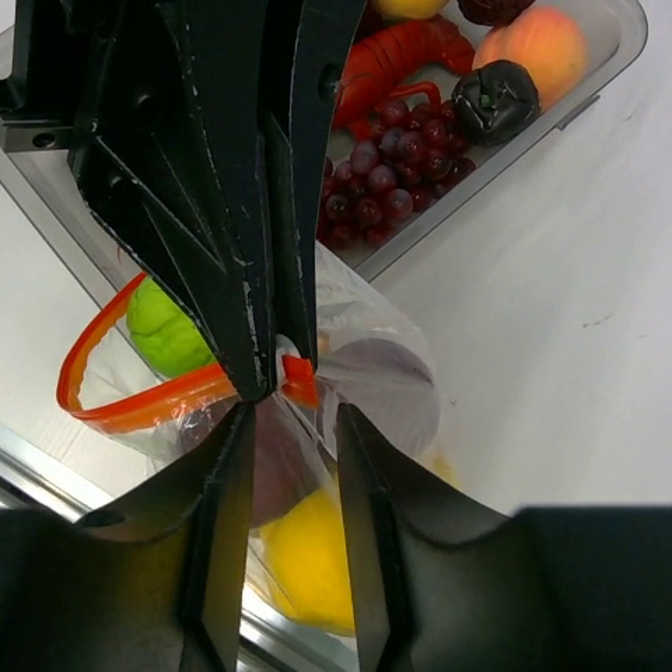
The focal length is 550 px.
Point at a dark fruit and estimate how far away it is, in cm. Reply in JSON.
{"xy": [494, 98], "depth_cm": 36.3}
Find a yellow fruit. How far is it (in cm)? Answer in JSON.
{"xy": [317, 560], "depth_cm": 22.7}
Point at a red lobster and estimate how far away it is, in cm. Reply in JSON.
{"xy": [401, 56], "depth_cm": 42.7}
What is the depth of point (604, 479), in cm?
39.8
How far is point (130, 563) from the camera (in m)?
0.047
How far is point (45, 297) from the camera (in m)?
0.433
